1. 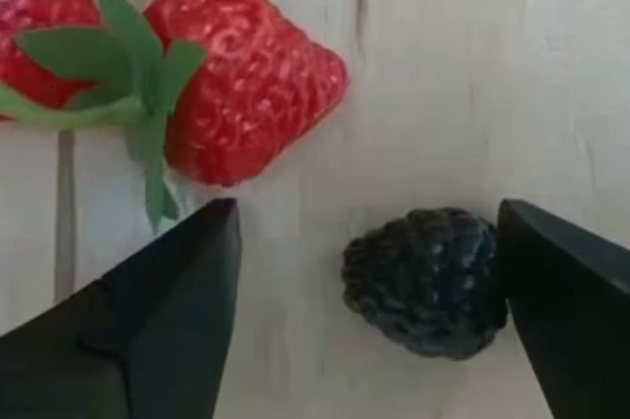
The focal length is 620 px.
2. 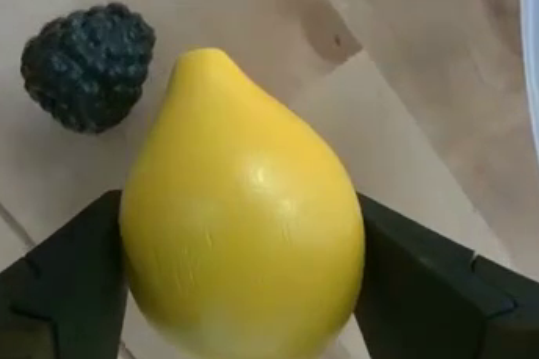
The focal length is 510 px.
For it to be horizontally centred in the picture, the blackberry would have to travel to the right.
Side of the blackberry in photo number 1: right.
